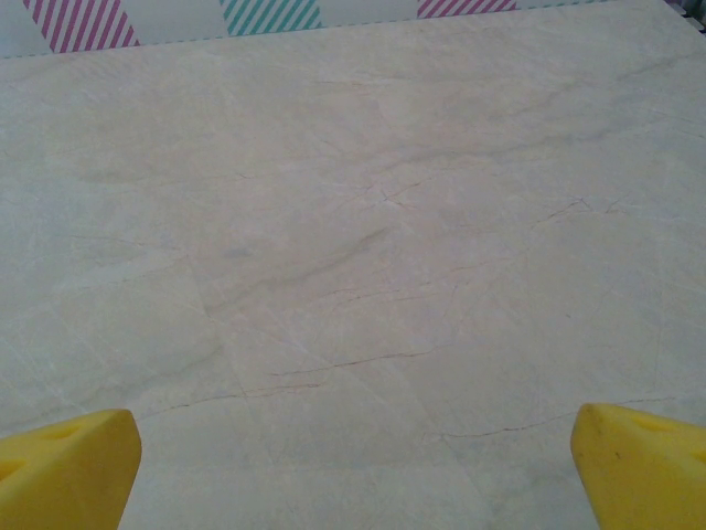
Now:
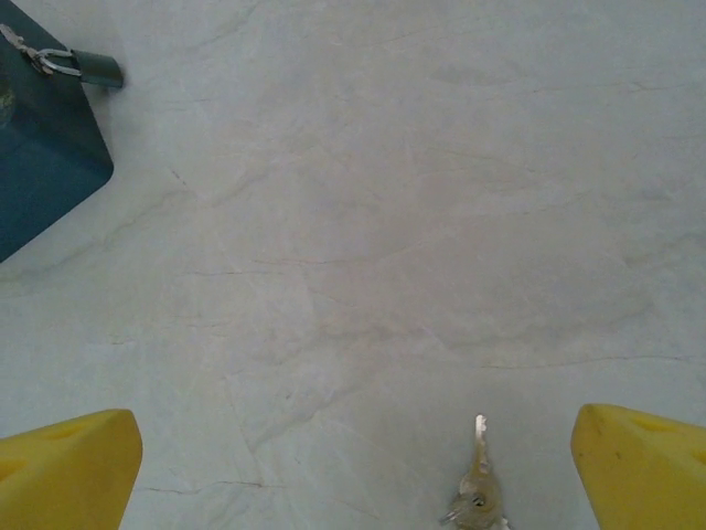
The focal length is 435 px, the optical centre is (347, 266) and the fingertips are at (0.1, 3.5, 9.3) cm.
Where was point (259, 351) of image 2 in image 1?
out of view
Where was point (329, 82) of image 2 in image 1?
out of view
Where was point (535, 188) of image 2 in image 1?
[141, 258]
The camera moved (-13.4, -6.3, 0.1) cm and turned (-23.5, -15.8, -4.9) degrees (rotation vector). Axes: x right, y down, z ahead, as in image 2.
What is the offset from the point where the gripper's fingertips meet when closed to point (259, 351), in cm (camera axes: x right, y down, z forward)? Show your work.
In image 1: out of view, so can't triangulate
Estimated depth ≈ 23.7 cm
Right of the camera = (x − centre x) × depth ÷ focal length = (259 − 347) × 23.7 ÷ 435 = -4.8 cm
Down from the camera = (y − centre y) × depth ÷ focal length = (351 − 266) × 23.7 ÷ 435 = 4.6 cm
From the fingertips = (right, down, depth) − fingertips = (-4.8, 4.6, 23.7) − (0.1, 3.5, 9.3) = (-4.9, 1.1, 14.4) cm
Between the fingers? no
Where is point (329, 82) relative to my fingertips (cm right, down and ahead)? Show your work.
In image 1: out of view, so can't triangulate
Estimated depth ≈ 27.6 cm
Right of the camera = (x − centre x) × depth ÷ focal length = (329 − 347) × 27.6 ÷ 435 = -1.1 cm
Down from the camera = (y − centre y) × depth ÷ focal length = (82 − 266) × 27.6 ÷ 435 = -11.7 cm
From the fingertips = (right, down, depth) − fingertips = (-1.1, -11.7, 27.6) − (0.1, 3.5, 9.3) = (-1.2, -15.2, 18.3) cm
Between the fingers? no
